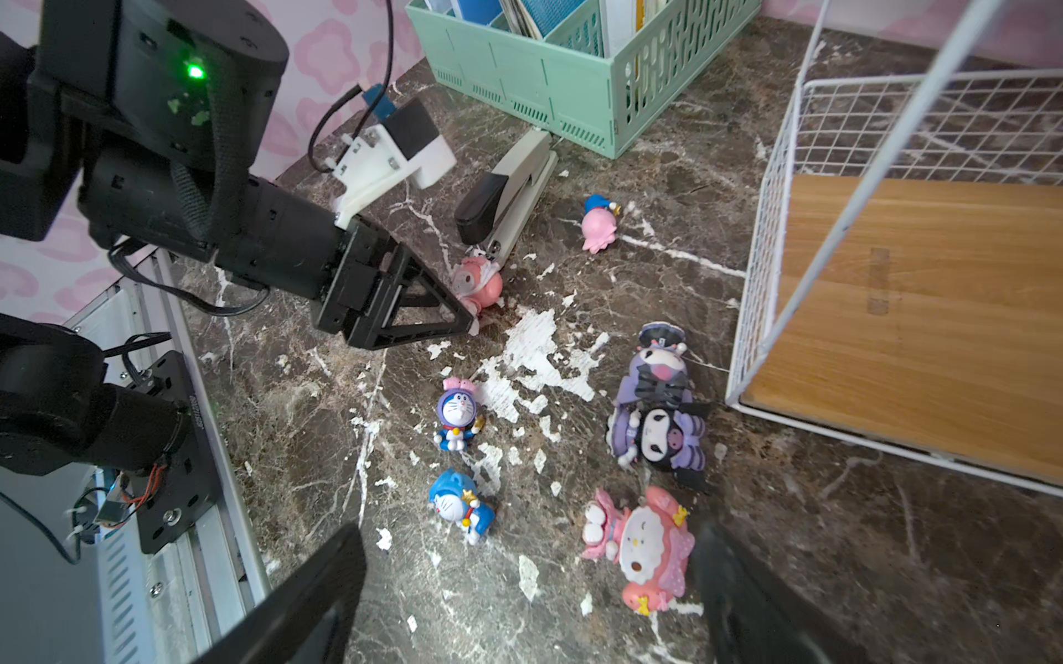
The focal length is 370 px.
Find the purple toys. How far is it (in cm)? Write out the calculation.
Location: (655, 403)
Opposite edges: (655, 467), (666, 323)
Apparent size = sqrt((666 - 655)**2 + (467 - 323)**2) = 144 px
Real size ~ 9.2 cm
Depth = focal length * real size / apparent size = 370 * 9.2 / 144 = 23.6 cm
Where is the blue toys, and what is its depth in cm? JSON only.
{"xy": [457, 411], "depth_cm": 27.5}
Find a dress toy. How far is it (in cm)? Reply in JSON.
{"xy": [638, 546], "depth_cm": 19.9}
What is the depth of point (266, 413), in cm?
35.6
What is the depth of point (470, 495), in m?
0.243
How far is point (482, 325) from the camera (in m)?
0.334
